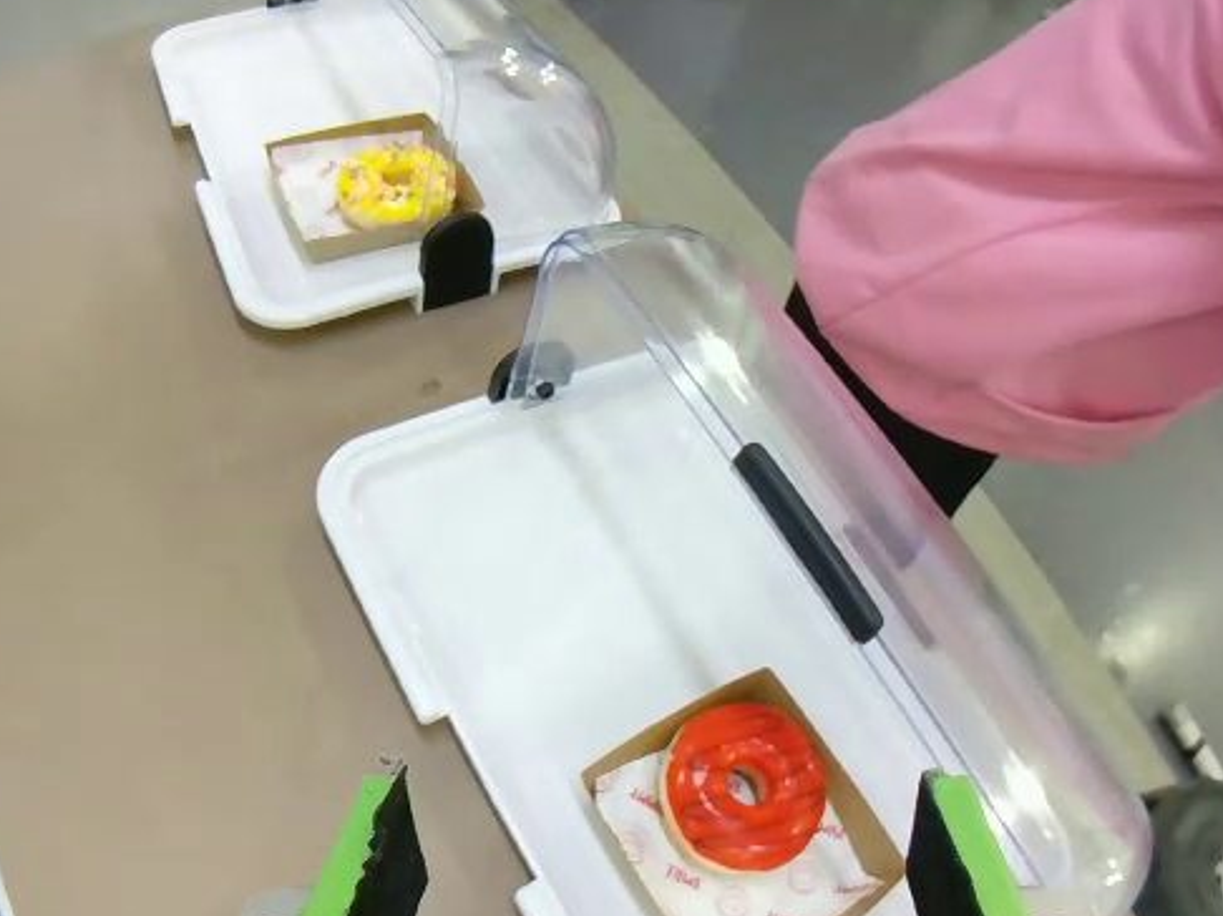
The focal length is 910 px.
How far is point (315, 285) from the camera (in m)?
0.603
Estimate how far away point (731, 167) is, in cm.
230.3
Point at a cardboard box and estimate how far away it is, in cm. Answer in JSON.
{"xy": [882, 856], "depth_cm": 47.5}
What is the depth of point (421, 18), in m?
0.521
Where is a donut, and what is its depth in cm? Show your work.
Pixel: (736, 748)
Endpoints: (743, 703), (743, 871)
Apparent size = 871 - 703 = 168 px
Physical size ≈ 9.1 cm
Distance from the camera = focal length × physical size / apparent size = 910 × 9.1 / 168 = 49.3 cm
